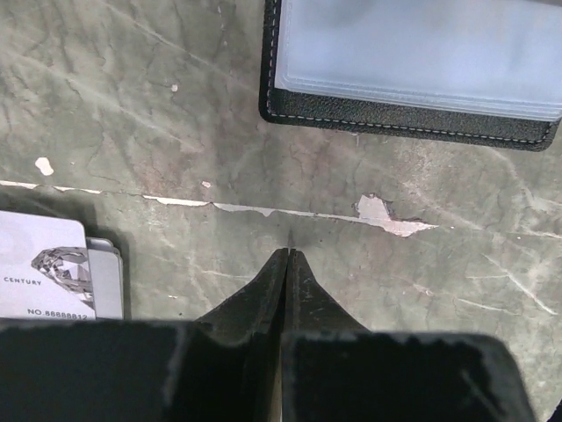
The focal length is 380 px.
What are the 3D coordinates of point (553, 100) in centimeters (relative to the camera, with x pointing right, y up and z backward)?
(8.8, 3.6, -11.7)

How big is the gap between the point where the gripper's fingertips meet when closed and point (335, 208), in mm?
27

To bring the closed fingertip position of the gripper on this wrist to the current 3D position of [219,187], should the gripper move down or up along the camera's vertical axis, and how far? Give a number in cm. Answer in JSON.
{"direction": "up", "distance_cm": 2.7}

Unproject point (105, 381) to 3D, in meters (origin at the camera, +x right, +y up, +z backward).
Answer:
(-0.014, -0.014, -0.031)

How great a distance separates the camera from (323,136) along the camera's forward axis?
137 mm

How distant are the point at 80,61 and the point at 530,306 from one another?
0.210 m

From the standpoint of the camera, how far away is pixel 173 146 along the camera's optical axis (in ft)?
0.466

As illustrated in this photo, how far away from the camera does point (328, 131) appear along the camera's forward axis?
136 millimetres

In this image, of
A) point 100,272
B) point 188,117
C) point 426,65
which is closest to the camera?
point 426,65

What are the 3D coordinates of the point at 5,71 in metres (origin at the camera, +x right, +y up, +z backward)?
(-0.092, 0.047, -0.133)

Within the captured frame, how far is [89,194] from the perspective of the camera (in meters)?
0.153

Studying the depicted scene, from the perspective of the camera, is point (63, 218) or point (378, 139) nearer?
point (378, 139)

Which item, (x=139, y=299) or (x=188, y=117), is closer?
(x=188, y=117)

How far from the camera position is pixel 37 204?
0.156 meters

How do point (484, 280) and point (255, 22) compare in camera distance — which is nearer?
point (255, 22)

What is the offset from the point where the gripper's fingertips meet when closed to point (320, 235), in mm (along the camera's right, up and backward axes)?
(13, 8, -7)

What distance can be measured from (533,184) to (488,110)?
1.76 inches

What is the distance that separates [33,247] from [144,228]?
0.042 meters

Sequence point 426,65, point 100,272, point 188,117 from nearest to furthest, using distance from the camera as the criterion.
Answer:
point 426,65, point 188,117, point 100,272

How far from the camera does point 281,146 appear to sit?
14.0cm

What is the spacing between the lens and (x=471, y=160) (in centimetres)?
13.8

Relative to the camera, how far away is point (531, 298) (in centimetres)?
16.6

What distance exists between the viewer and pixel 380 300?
0.559 ft

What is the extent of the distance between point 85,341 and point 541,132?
5.81 inches

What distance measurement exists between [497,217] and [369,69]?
0.084m

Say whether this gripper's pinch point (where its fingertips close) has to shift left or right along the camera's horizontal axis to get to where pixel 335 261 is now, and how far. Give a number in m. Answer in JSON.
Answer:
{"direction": "right", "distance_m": 0.020}

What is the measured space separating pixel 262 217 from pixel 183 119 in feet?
0.155
